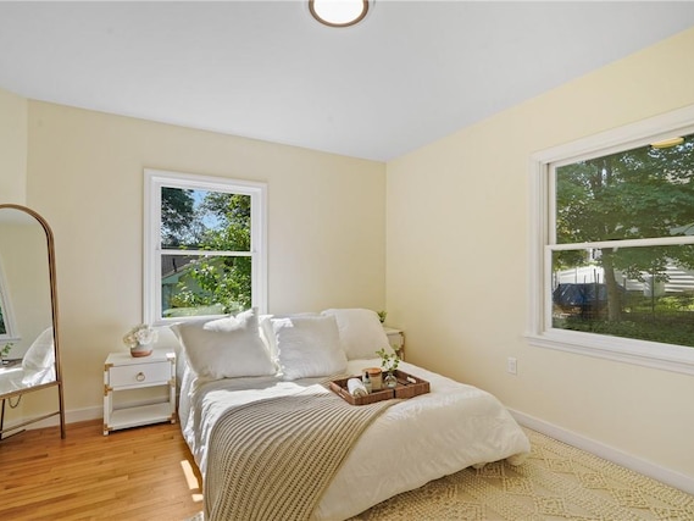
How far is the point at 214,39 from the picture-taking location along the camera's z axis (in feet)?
6.84

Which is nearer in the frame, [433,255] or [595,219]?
[595,219]

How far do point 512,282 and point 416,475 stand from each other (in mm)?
1719

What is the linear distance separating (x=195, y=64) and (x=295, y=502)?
2498 mm

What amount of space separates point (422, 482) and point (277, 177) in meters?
2.95

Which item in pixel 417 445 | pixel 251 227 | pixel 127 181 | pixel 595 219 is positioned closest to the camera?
pixel 417 445

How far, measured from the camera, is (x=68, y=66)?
93.1 inches

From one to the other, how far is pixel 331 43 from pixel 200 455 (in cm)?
245

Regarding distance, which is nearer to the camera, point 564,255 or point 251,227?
point 564,255

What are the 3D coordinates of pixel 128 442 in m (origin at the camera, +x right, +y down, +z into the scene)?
(-1.57, 1.30, 2.65)

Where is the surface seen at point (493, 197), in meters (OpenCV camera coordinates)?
(1.24, -0.54, 3.12)

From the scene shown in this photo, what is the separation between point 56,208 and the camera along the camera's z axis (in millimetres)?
2902

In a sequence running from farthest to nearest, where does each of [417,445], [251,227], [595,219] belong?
1. [251,227]
2. [595,219]
3. [417,445]

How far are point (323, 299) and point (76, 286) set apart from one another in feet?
7.22

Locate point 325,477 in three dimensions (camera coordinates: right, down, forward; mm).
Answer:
(-98, 968, 1644)

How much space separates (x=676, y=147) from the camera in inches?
84.4

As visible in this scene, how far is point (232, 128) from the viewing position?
11.1 ft

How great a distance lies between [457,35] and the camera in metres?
2.04

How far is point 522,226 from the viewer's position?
289cm

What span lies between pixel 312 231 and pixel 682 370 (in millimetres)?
3094

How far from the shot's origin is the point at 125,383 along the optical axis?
9.18 feet

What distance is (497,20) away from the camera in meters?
1.92

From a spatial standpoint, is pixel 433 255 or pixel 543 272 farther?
pixel 433 255
